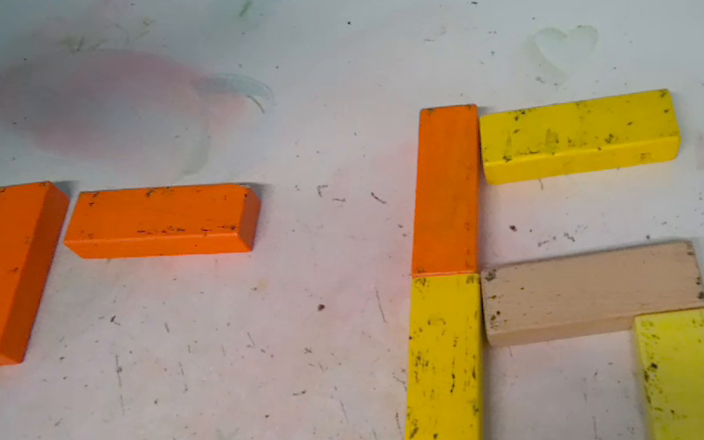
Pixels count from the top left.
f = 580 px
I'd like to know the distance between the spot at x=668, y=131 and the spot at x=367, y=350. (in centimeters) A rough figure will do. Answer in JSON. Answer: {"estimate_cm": 16}
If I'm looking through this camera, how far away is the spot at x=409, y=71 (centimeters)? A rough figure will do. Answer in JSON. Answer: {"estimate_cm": 34}
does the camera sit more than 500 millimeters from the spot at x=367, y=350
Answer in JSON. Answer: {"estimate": false}
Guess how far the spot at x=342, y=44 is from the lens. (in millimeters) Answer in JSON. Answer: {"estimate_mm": 370}
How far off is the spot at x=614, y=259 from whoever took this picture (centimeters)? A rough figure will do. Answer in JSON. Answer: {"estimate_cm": 23}
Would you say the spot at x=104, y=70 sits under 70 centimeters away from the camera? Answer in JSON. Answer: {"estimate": true}
